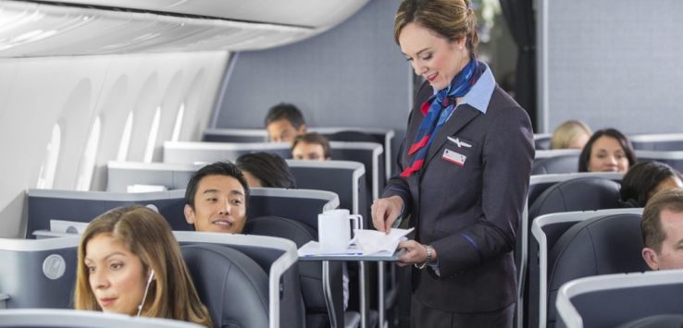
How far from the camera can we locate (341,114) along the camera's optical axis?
9789 millimetres

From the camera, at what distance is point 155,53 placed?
692cm

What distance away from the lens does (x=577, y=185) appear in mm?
4969

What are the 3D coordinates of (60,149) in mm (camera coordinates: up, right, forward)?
(86, -1626, 6270)

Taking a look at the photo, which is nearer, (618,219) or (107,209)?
(618,219)

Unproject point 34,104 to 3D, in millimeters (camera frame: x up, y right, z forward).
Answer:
(303, -1569, 5539)

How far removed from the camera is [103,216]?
3.17 metres

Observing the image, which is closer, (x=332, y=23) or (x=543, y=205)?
(x=543, y=205)

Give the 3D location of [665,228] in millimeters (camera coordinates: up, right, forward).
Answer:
(-205, 1024, 3420)

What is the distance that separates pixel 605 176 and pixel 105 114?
10.4ft

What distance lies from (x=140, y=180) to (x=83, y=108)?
578mm

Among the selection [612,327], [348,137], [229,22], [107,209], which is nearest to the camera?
[612,327]

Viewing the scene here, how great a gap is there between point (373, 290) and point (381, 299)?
0.15m

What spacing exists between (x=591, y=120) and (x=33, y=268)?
22.0 feet

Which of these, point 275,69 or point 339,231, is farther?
point 275,69

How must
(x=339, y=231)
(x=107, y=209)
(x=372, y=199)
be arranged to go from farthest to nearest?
(x=372, y=199), (x=107, y=209), (x=339, y=231)

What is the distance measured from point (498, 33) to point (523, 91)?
14264mm

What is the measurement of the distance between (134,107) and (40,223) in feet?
7.83

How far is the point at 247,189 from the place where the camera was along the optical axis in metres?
4.56

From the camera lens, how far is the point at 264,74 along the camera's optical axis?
32.3 feet

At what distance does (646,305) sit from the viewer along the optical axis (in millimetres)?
2771

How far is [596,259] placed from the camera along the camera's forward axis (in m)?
3.79

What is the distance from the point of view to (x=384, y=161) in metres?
8.88
